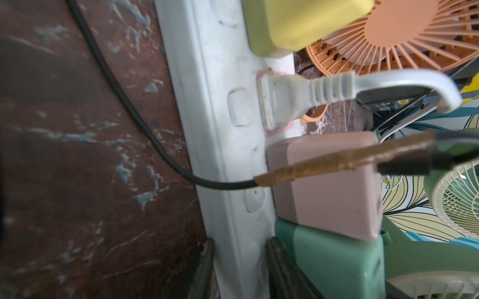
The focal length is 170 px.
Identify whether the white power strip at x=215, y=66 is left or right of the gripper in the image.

I'd say left.

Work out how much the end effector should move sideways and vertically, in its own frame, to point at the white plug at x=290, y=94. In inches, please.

Move the gripper 1.0 inches right and 2.9 inches up.

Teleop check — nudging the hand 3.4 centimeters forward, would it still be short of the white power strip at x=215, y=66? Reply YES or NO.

NO

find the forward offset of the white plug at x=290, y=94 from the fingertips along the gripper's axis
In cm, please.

Still 2.2 centimeters.

